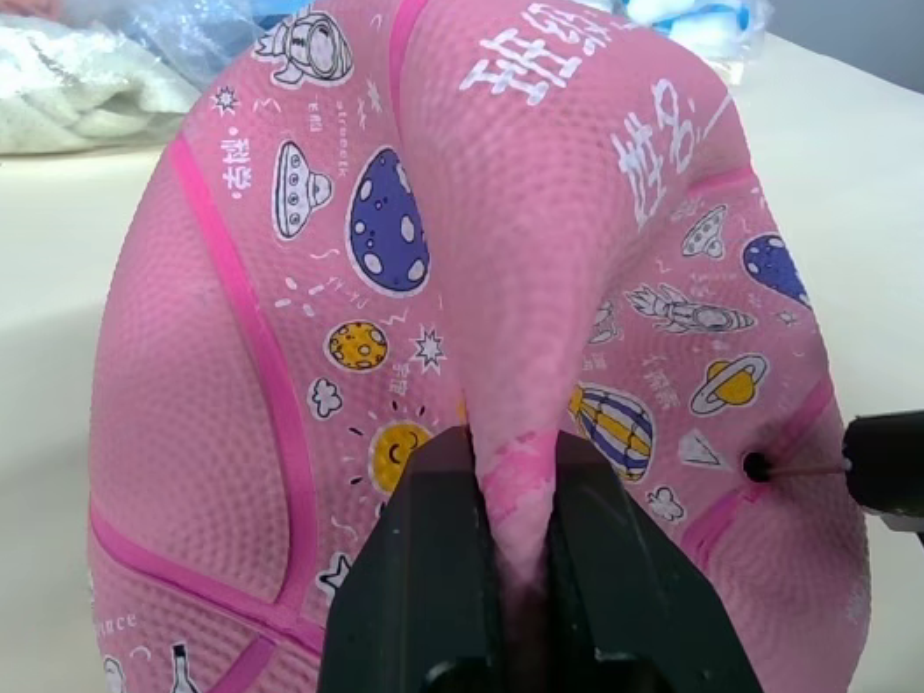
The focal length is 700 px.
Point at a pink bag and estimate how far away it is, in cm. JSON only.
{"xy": [586, 274], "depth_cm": 7.9}
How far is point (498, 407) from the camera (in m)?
0.074
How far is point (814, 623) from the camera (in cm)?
12.2
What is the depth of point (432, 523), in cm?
6.6
